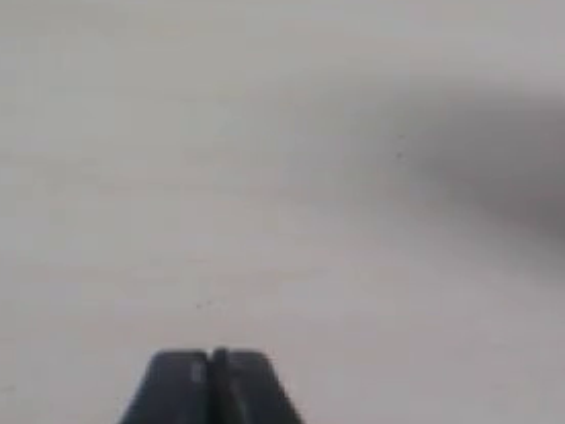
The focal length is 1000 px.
Depth-wise, of pixel 127,240 and pixel 23,398, the nearer is pixel 23,398.
Pixel 129,87 and pixel 246,78 are 6.2 cm apart.
Pixel 439,230 lies at roughly 44.0 cm from the camera.
Between pixel 220,222 and pixel 129,87, the greater distance from the camera belongs to pixel 129,87.
Of pixel 166,382 and pixel 246,78, the one sitting further away is pixel 246,78.
